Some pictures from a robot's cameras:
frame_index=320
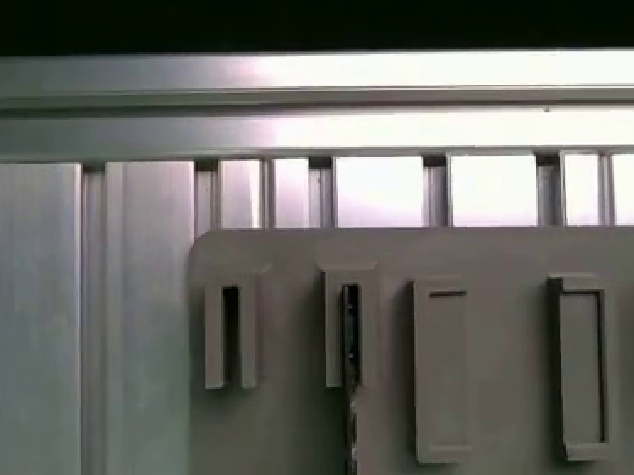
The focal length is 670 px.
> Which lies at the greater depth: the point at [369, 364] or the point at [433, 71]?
The point at [433, 71]
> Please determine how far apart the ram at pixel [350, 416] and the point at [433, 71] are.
12.1 cm
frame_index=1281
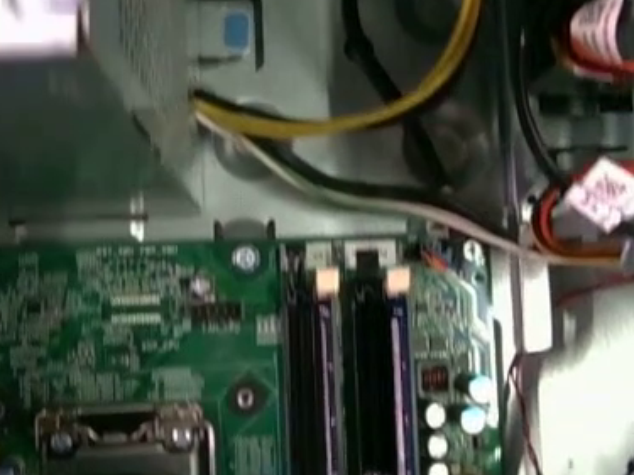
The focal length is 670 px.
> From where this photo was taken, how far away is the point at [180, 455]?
20.0 cm
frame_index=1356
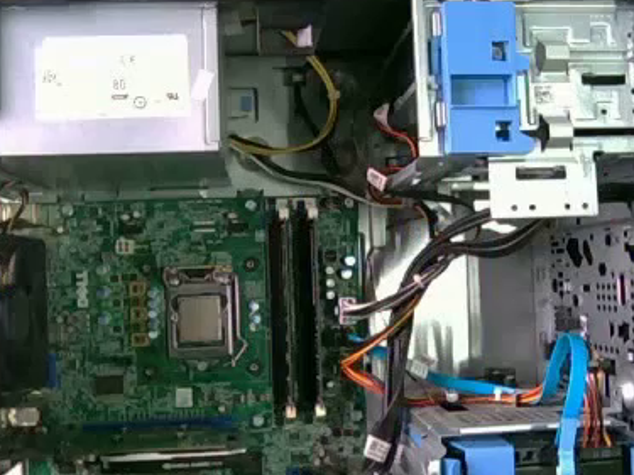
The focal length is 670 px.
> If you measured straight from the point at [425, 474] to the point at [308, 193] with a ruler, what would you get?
21.5 cm
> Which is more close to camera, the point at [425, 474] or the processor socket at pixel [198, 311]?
The point at [425, 474]
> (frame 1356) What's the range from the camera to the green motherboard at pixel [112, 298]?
47.8 cm
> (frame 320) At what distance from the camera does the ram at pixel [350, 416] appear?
21.7 cm
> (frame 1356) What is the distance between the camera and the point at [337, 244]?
49.1 cm
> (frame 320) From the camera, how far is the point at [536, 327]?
22.4 cm
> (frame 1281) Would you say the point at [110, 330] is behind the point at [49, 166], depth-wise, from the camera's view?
Yes
